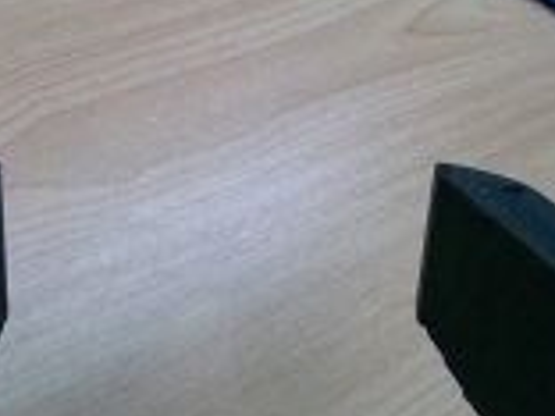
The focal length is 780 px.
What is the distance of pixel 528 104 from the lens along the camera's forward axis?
225 mm

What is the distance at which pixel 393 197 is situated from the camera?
0.625 feet

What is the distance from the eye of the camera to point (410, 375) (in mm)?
165

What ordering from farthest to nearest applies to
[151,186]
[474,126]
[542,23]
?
[542,23], [474,126], [151,186]

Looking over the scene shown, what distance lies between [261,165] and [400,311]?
0.045 meters

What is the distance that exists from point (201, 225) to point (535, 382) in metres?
0.095

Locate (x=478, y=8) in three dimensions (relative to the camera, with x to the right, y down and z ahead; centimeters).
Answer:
(5.9, -6.0, 24.3)

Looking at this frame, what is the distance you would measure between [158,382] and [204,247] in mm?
32

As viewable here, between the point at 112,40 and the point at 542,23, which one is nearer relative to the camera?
the point at 112,40

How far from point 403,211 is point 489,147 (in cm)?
3.7

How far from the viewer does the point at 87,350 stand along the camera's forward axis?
14.5 cm

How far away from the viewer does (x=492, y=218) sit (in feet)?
0.300

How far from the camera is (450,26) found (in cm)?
23.5

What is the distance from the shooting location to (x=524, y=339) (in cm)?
8.7

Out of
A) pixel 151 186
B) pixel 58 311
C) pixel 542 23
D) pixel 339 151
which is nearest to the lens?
pixel 58 311

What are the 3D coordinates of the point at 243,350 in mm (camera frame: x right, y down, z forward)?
(-7, 28, 156)

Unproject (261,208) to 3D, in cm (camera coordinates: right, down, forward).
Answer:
(-0.4, 0.0, 17.6)

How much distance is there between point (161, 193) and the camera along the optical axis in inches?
6.67

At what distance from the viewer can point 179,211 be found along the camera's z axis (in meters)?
0.168

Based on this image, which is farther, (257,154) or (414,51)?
(414,51)

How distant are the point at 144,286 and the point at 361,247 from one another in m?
0.051

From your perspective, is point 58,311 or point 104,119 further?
point 104,119
